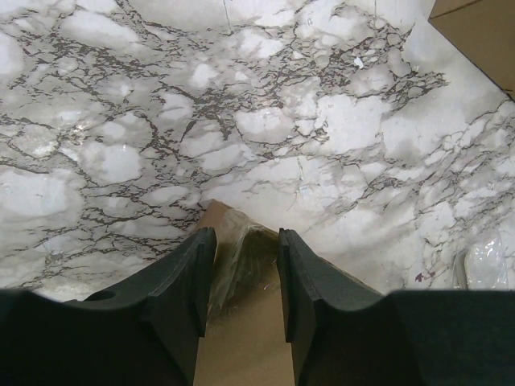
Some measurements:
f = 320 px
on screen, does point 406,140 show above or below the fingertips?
Point 406,140 appears above the fingertips in the image.

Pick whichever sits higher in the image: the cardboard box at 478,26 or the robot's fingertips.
In the image, the cardboard box at 478,26 appears higher than the robot's fingertips.

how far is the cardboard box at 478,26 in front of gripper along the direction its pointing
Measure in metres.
Roughly 0.153 m ahead of the tips.

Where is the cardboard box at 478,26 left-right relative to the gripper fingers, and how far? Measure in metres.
Roughly 0.162 m to the right.

